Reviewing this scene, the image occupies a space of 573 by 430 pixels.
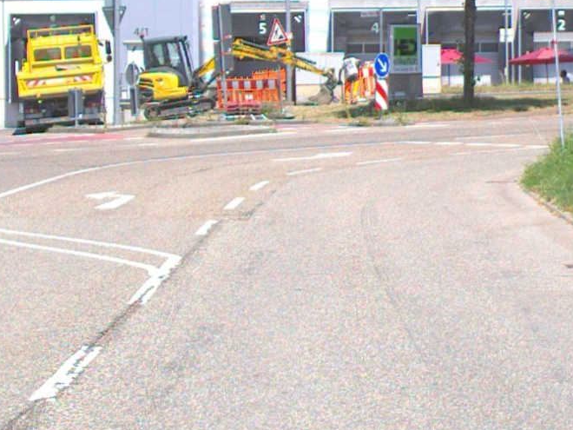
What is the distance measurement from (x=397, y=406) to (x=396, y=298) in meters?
6.63

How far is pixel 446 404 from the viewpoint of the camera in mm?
13984

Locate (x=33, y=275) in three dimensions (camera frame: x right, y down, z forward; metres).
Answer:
(-1.93, 0.46, 22.71)

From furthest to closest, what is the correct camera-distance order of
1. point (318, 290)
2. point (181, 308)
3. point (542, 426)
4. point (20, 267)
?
point (20, 267) → point (318, 290) → point (181, 308) → point (542, 426)

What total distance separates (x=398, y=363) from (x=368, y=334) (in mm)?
1756

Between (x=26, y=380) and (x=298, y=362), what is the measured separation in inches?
67.7

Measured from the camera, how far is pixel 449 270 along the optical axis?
23.8 m

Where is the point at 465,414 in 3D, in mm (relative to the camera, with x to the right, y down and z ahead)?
(810, 895, 13472)

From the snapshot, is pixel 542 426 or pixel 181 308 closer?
pixel 542 426

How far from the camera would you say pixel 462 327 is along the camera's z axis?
1810 cm

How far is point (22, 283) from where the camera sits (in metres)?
21.7

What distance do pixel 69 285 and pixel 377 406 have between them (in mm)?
8217

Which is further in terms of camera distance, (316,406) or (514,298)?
(514,298)

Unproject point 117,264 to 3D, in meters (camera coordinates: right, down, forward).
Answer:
(-1.36, 0.39, 24.00)

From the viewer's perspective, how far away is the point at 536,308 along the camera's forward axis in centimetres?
1959

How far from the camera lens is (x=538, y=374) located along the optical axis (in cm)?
1532

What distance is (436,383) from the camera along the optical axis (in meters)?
14.9

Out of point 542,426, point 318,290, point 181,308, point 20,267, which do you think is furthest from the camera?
point 20,267

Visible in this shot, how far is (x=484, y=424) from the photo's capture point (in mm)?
13119

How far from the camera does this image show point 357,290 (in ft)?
69.6

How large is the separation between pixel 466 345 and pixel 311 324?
1566mm

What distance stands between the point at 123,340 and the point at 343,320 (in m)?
1.91
